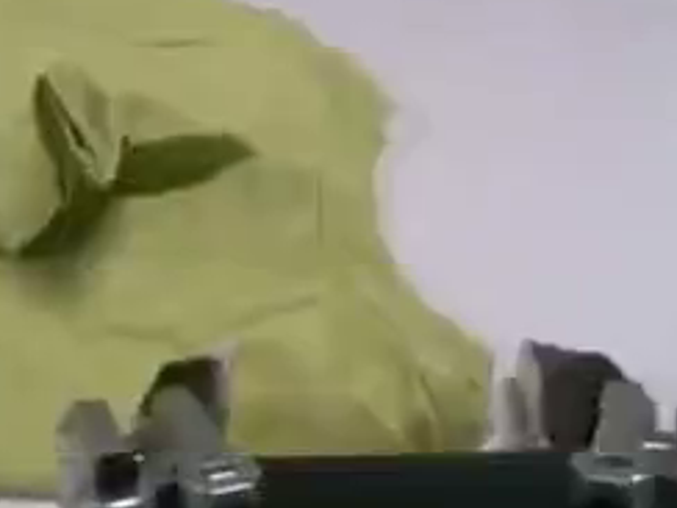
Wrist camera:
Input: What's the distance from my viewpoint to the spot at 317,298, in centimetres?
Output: 25.1
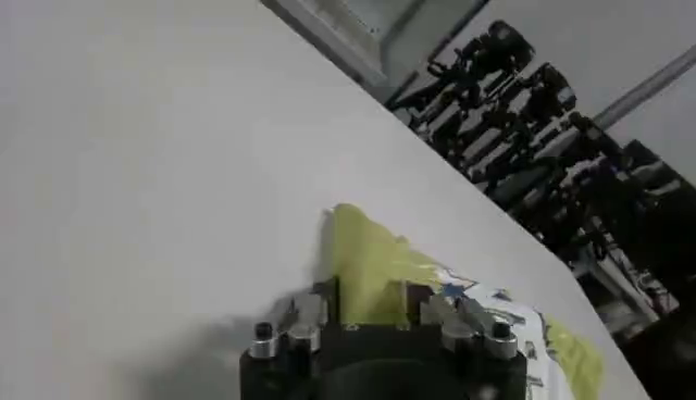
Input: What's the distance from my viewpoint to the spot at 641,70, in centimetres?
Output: 156.8
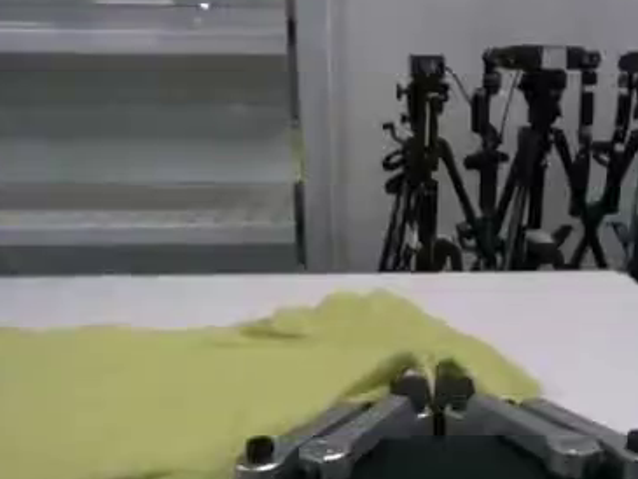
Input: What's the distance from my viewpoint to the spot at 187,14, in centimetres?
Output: 149.6
